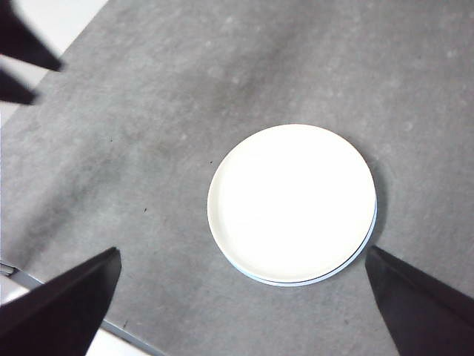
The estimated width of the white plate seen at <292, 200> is 8.2 inches.
